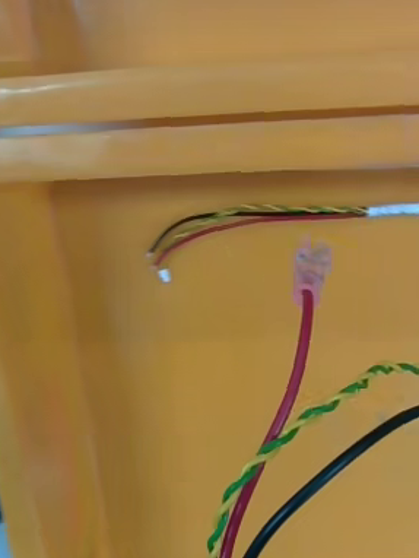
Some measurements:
Of point (117, 381) and point (43, 120), the one in front from the camera's view is point (43, 120).
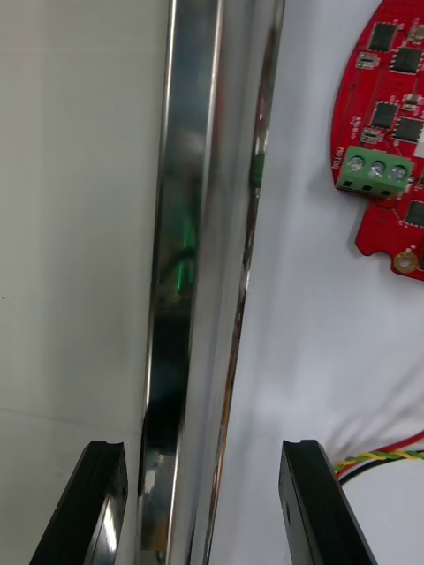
Of point (144, 213) and point (384, 172), the one in front from the camera's view is point (384, 172).
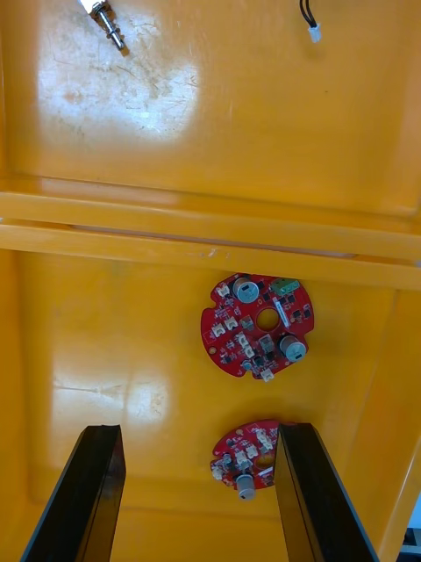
Of point (404, 111) and point (345, 248), the one in front from the camera's view is point (345, 248).
